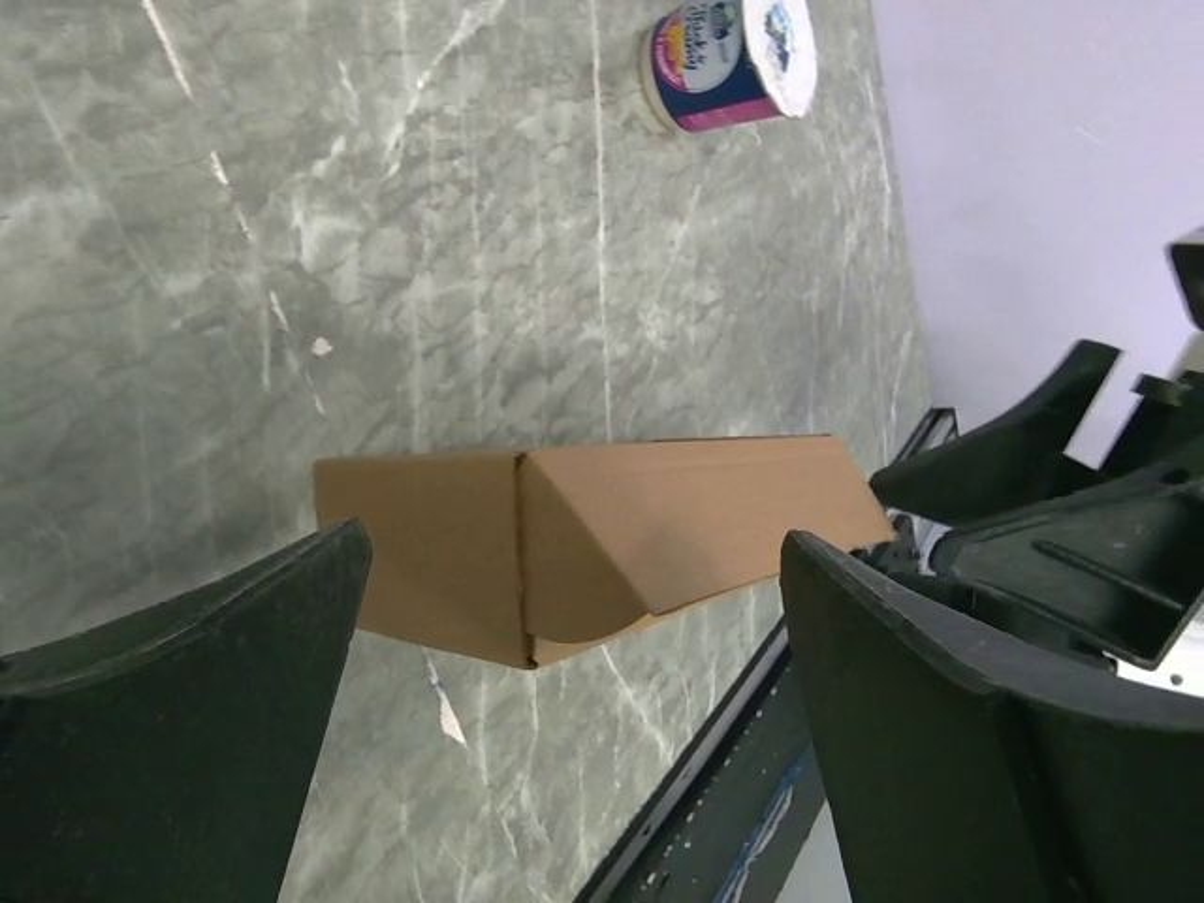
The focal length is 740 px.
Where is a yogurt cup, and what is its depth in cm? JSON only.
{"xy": [721, 61], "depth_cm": 32.6}
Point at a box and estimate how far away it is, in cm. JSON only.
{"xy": [516, 559], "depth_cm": 17.1}
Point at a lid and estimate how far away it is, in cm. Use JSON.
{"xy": [779, 38], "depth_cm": 33.4}
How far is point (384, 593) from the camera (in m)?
0.20
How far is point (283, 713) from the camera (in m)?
0.11
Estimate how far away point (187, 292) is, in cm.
20.1
